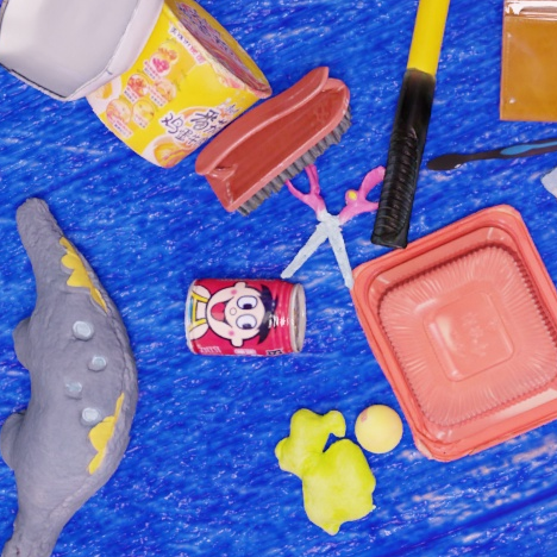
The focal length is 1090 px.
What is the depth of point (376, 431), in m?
0.91
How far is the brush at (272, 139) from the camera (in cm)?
93.6
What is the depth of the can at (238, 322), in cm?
93.7
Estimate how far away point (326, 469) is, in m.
0.92
